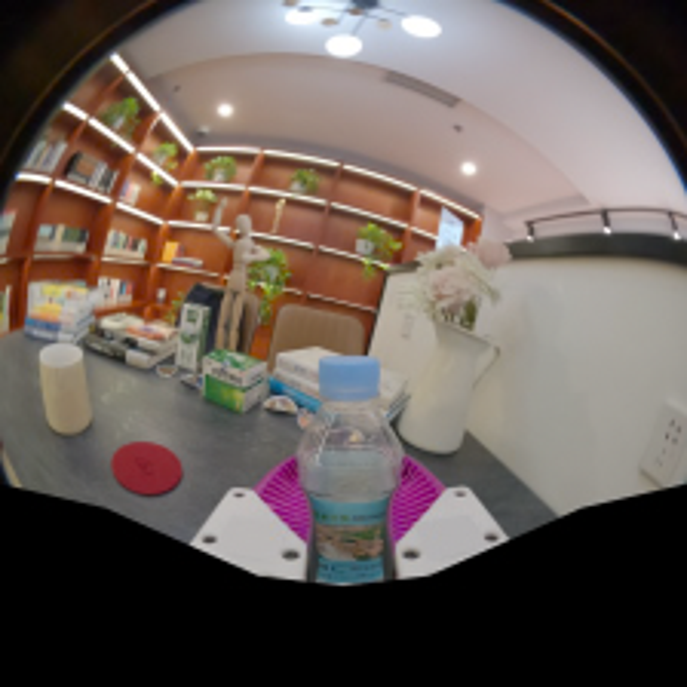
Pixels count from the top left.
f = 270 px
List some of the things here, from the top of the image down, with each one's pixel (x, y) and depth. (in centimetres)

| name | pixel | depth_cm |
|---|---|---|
| green potted plant | [167, 154] | 147.0 |
| green potted plant | [222, 167] | 187.9 |
| green potted plant | [305, 179] | 205.9 |
| green potted plant | [203, 197] | 195.0 |
| green potted plant | [372, 243] | 222.3 |
| book | [170, 249] | 204.2 |
| wooden mannequin figure | [246, 253] | 44.6 |
| green potted plant | [268, 277] | 215.8 |
| white flower bouquet | [452, 283] | 34.0 |
| green white box | [194, 317] | 46.7 |
| green potted plant | [170, 317] | 221.9 |
| brown chair | [295, 326] | 108.0 |
| green white box | [237, 369] | 38.0 |
| green white box | [237, 400] | 38.7 |
| white pitcher vase | [433, 418] | 39.8 |
| red round coaster | [136, 464] | 19.2 |

